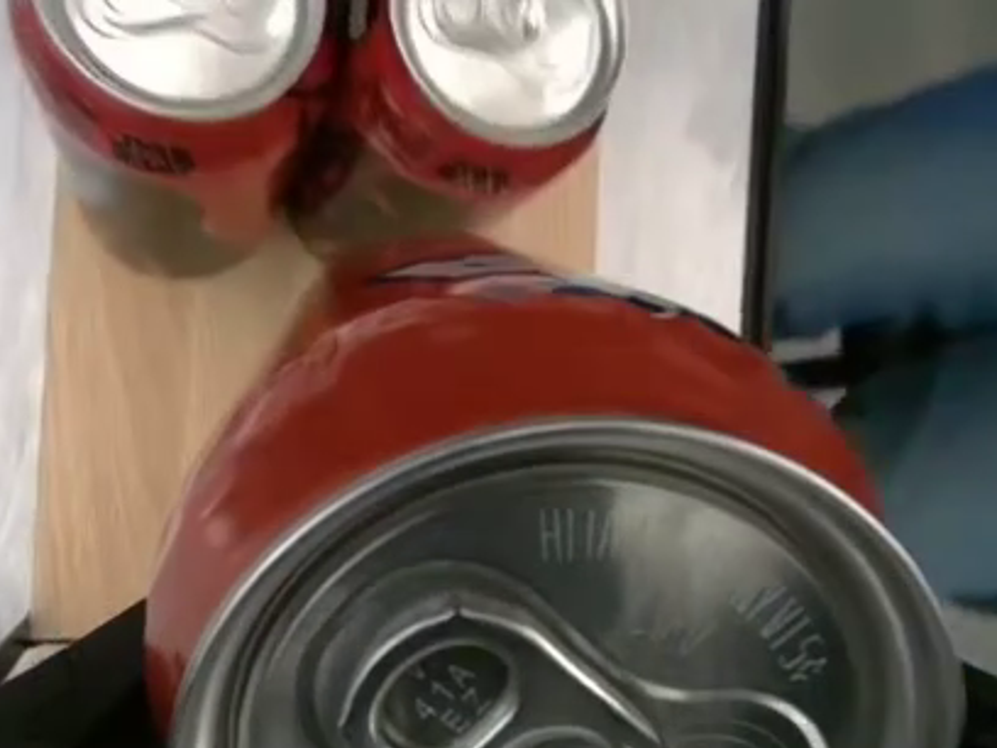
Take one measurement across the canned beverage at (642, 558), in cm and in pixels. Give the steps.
Real span ≈ 6.1 cm
Endpoints: (164, 558), (910, 558)
Span in the image = 910 − 164 = 746 px
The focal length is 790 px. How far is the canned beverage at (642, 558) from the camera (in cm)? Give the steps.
Depth = focal length × real span / span in the image = 790 × 6.1 / 746 = 6.5 cm
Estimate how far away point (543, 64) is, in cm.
16.9
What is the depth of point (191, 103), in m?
0.147
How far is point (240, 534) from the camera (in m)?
0.065
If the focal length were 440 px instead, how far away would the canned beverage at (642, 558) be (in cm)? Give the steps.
Depth = focal length × real span / span in the image = 440 × 6.1 / 746 = 3.6 cm
